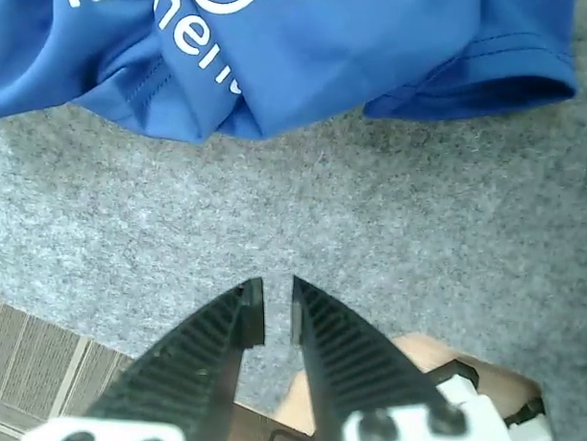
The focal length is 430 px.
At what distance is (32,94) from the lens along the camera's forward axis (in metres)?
0.167

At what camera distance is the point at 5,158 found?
21.1 centimetres

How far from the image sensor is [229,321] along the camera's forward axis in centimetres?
11.2

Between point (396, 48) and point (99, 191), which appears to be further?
point (99, 191)

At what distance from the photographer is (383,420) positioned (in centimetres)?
7.5

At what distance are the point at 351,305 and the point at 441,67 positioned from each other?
12.3 centimetres

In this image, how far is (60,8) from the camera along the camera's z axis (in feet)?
0.492

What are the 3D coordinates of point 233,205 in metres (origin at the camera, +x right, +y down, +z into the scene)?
(-0.030, -0.008, 0.214)

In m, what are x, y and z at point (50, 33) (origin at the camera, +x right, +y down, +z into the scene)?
(-0.088, -0.068, 0.156)

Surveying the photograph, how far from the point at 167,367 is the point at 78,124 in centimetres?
15.4

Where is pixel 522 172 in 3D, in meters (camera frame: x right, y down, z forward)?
(0.105, -0.022, 0.201)

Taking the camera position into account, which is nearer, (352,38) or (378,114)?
(352,38)

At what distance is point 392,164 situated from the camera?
0.667 ft

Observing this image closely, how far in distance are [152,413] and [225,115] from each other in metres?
0.131

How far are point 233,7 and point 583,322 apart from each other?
0.730ft

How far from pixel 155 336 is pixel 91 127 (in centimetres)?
11.6

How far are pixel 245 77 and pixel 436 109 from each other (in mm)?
86

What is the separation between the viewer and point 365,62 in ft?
0.492

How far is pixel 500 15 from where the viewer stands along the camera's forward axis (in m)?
0.166

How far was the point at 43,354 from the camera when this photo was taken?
1082 millimetres

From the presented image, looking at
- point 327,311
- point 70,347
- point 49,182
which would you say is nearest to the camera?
point 327,311

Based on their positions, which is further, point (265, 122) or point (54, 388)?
point (54, 388)

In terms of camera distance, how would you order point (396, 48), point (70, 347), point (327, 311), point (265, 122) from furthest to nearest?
point (70, 347)
point (265, 122)
point (396, 48)
point (327, 311)
